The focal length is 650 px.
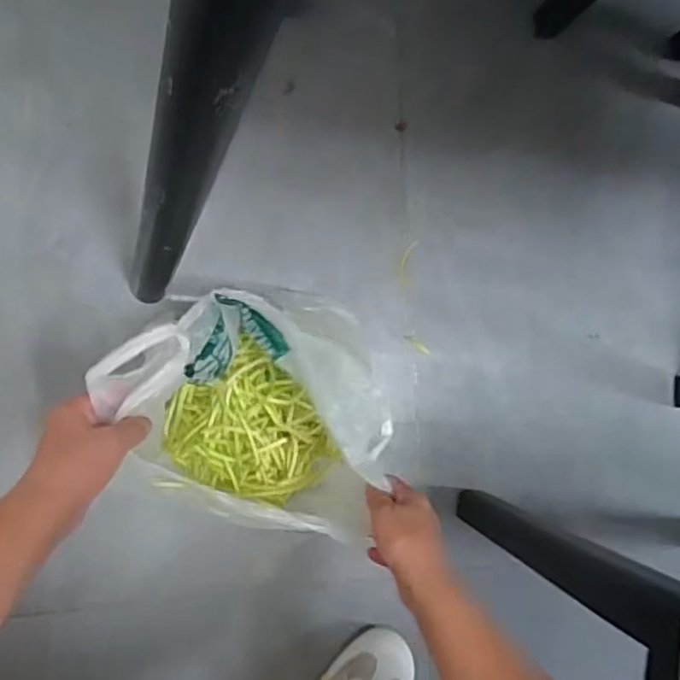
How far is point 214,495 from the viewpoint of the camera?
0.572m

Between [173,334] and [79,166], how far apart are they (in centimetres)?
37.7

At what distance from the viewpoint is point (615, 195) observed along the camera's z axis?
0.865 m

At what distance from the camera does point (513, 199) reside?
0.837m

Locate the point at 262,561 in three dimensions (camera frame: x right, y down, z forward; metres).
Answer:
(-0.089, 0.256, 0.751)

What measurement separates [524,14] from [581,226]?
0.943 ft

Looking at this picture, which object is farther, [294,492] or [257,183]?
[257,183]

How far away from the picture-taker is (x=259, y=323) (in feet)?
1.996

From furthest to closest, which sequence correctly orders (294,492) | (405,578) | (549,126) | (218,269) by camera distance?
(549,126) → (218,269) → (294,492) → (405,578)

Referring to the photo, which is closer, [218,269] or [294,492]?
[294,492]

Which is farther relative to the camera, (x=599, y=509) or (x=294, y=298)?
(x=599, y=509)

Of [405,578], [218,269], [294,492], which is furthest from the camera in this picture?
[218,269]

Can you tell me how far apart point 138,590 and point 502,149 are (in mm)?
698

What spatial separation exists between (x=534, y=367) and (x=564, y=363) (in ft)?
0.131

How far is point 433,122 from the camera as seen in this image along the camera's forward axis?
826 mm

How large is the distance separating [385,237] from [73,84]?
0.398 m

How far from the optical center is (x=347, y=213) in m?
0.805

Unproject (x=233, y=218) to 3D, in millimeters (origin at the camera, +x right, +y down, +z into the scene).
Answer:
(-128, -146, 781)

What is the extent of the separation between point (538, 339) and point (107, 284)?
0.531 m

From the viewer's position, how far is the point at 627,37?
0.900 meters

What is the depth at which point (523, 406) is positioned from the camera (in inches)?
32.49

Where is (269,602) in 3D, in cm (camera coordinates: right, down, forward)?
(-8.2, 30.6, 75.6)

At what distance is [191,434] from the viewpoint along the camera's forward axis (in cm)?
65.2
